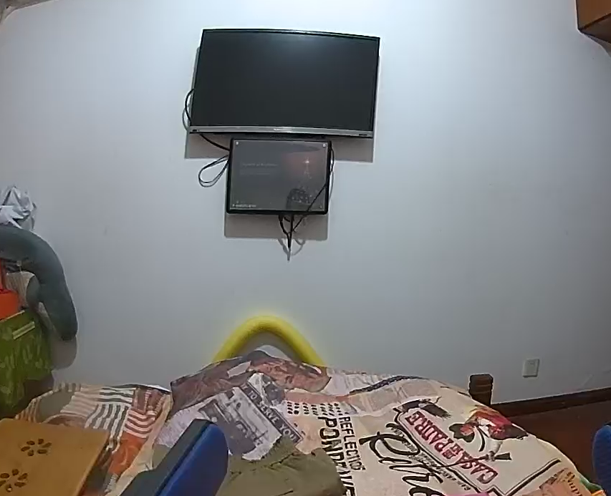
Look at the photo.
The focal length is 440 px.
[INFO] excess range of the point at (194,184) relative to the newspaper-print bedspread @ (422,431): 0.95 meters
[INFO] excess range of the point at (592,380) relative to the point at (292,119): 0.27 meters
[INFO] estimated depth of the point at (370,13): 1.71 meters
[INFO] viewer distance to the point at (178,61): 1.69 meters
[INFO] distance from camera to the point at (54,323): 1.62 meters
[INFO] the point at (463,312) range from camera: 1.84 meters
